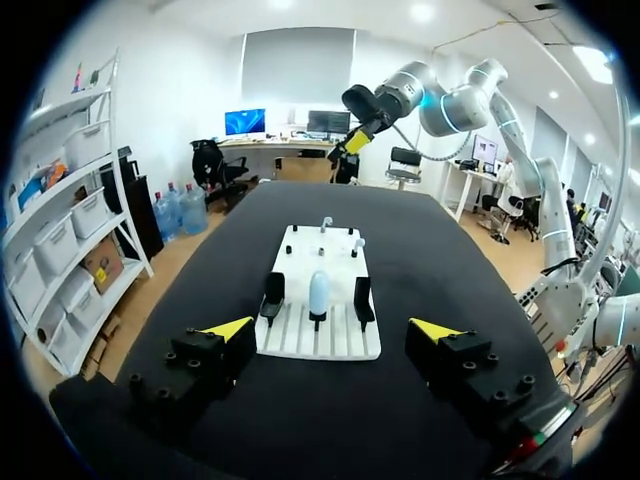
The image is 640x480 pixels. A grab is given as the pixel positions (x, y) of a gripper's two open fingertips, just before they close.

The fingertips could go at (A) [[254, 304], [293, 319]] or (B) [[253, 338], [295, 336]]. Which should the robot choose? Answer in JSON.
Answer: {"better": "A", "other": "misses"}

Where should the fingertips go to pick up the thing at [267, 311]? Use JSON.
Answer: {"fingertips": [[257, 302], [291, 305]]}

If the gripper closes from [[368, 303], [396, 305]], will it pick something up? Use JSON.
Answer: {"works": false, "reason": "finger_hits_object"}

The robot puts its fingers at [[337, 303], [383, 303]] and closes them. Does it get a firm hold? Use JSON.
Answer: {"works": true}

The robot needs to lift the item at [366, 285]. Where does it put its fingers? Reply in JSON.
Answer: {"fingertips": [[346, 308], [376, 308]]}

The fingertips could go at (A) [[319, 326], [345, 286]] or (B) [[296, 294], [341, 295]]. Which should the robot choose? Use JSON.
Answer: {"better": "B", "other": "slips"}

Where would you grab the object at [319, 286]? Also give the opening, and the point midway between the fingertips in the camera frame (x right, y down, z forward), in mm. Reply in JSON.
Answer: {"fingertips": [[300, 302], [337, 302]], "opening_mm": 45, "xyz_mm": [-14, 72, 254]}

